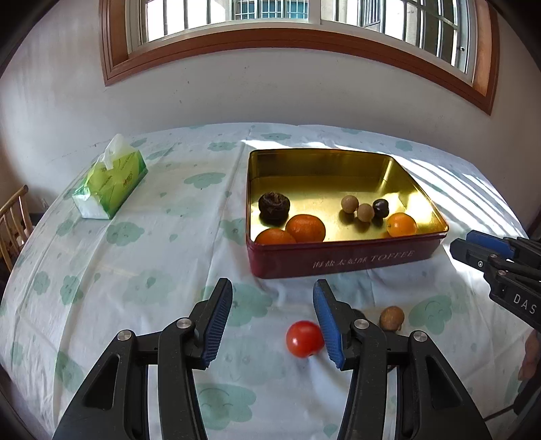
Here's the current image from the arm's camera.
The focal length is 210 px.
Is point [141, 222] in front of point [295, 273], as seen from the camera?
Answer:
Nope
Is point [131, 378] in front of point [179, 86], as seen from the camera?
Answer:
Yep
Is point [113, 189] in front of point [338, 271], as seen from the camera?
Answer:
Nope
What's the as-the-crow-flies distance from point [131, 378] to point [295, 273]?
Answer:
16.9cm
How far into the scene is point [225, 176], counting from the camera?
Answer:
32.5cm
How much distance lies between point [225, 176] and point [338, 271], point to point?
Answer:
22.8cm
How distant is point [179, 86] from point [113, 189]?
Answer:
48.5cm
